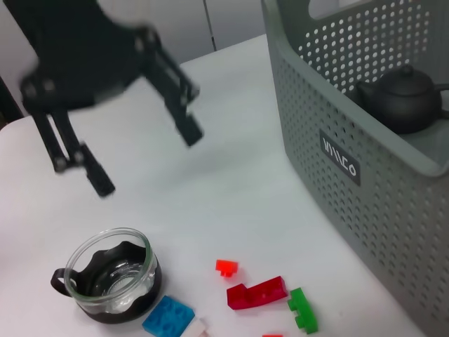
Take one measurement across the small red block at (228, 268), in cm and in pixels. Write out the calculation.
True span ≈ 1.9 cm
Endpoints: (216, 267), (237, 270)
Span in the image = √((237 - 216)² + (270 - 267)²) = 21 px
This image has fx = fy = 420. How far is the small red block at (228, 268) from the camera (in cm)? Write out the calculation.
Distance = focal length × true span / span in the image = 420 × 1.9 / 21 = 38.0 cm
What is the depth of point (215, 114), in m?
0.582
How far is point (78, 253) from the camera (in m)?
0.378
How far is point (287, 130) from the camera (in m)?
0.435
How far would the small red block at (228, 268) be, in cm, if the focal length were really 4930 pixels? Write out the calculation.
Distance = focal length × true span / span in the image = 4930 × 1.9 / 21 = 446.0 cm
